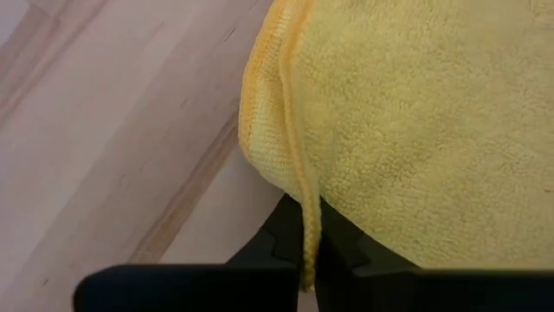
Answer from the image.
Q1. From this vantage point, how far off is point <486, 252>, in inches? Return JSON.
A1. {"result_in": 4.3}

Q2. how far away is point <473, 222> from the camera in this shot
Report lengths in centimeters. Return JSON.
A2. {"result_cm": 10.9}

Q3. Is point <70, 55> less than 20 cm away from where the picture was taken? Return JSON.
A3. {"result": true}

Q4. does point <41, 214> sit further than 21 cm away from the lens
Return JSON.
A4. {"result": false}

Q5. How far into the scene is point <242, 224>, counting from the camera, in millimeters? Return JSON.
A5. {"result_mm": 110}

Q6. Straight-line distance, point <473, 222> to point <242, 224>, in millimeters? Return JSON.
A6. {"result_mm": 91}

